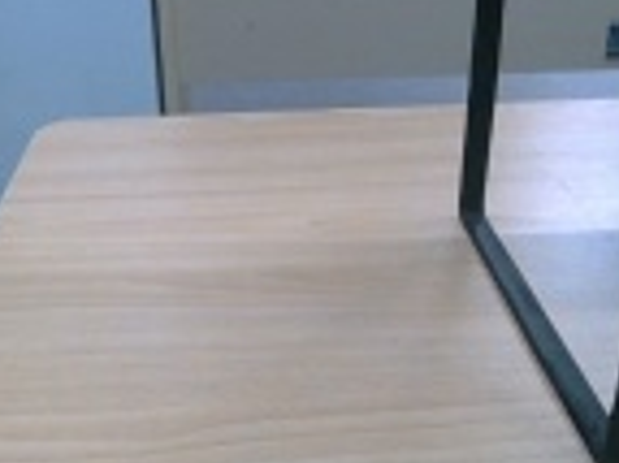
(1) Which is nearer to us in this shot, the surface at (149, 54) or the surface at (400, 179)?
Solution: The surface at (400, 179).
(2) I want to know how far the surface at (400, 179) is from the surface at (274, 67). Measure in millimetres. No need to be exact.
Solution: 1179 mm.
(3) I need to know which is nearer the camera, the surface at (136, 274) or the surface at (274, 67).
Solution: The surface at (136, 274).
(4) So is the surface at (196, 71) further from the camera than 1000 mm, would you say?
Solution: Yep.
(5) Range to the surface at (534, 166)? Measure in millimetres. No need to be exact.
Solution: 568 mm.
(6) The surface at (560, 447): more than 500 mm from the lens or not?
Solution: Nope.
